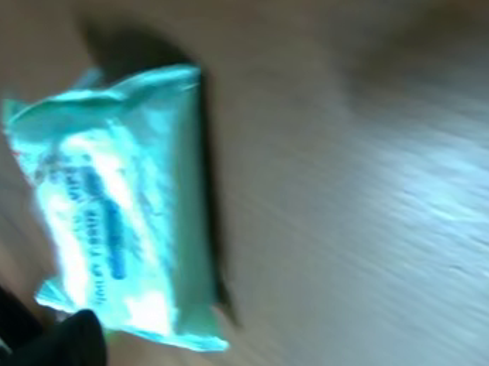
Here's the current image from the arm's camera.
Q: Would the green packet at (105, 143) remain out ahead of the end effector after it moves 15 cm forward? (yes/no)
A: no
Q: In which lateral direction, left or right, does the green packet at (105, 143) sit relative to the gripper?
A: left
